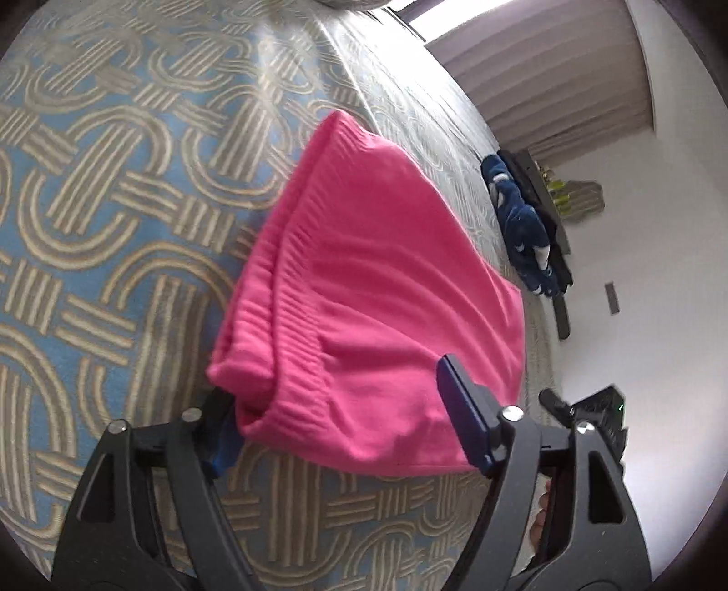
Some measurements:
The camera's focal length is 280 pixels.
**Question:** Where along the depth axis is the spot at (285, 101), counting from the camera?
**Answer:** 162 millimetres

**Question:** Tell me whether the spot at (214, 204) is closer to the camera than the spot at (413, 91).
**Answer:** Yes

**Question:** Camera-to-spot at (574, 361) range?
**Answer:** 1608 millimetres

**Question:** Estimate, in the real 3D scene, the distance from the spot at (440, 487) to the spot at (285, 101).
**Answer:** 296 millimetres

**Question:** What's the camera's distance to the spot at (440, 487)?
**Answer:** 157 millimetres

